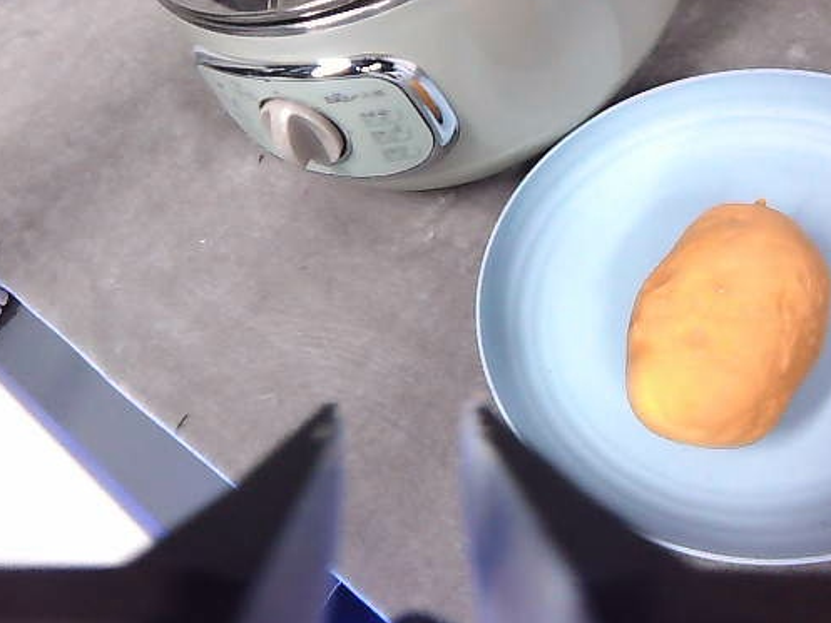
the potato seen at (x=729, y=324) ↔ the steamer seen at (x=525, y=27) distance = 13 centimeters.
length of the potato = 9 centimeters.
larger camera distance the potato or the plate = The plate.
